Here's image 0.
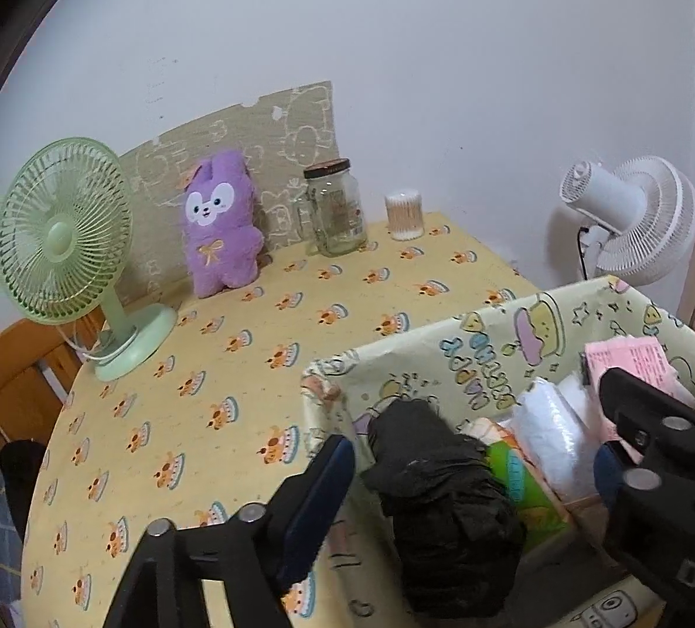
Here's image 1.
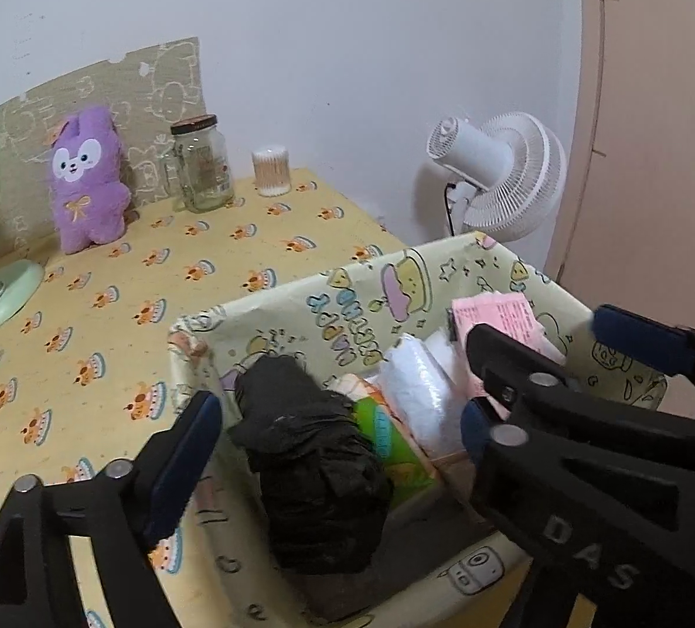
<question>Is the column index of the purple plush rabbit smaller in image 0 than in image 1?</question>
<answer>No.</answer>
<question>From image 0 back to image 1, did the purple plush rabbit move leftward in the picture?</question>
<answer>Yes.</answer>
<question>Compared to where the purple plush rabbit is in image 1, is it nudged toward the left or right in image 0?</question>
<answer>Right.</answer>
